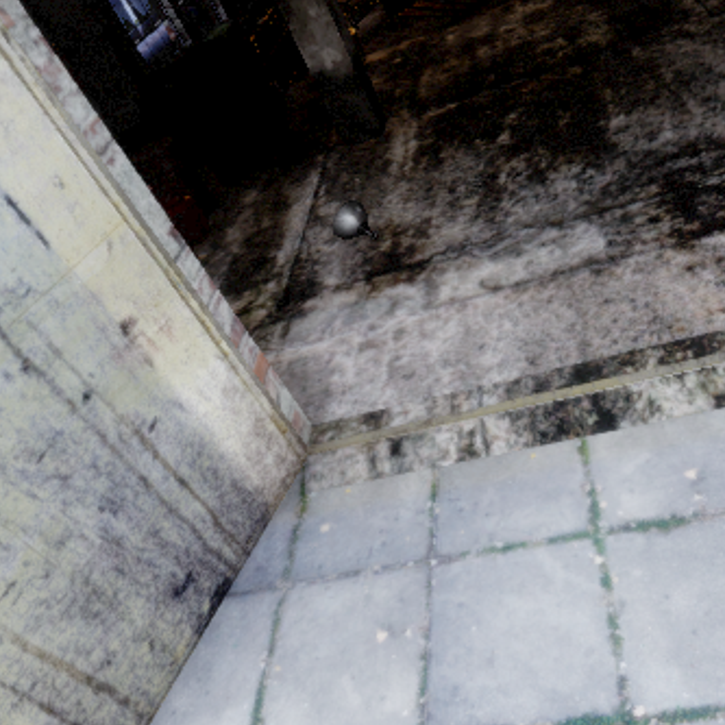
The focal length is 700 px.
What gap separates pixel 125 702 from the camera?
3957 mm

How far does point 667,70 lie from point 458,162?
8.18 feet

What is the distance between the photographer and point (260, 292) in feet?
24.2

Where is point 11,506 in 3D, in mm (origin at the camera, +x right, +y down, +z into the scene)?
(-1610, 665, 3447)

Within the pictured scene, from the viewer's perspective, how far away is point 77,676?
147 inches

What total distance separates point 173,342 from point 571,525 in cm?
254

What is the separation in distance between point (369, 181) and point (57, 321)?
5328 mm

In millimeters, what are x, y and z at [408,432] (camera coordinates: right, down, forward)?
(340, 486, 4899)

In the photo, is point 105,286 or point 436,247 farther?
point 436,247

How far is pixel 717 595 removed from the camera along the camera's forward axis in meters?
3.30

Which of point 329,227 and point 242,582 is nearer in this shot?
point 242,582

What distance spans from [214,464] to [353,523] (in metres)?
0.99

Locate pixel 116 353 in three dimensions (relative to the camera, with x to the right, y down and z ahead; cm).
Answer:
(-129, -5, 387)

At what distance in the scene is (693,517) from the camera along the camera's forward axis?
143 inches

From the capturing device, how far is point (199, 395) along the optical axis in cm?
433

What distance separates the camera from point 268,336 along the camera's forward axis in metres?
6.66

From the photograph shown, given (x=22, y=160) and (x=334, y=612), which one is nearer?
(x=22, y=160)

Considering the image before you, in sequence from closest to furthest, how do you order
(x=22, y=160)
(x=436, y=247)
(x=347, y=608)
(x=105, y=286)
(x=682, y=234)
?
(x=22, y=160) → (x=105, y=286) → (x=347, y=608) → (x=682, y=234) → (x=436, y=247)

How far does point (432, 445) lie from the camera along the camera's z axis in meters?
4.80

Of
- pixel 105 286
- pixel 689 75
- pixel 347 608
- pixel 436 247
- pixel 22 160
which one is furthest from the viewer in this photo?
pixel 689 75

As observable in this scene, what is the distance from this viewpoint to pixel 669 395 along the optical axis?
4225mm

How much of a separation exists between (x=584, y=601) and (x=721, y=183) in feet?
12.4

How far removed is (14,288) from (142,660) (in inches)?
83.8
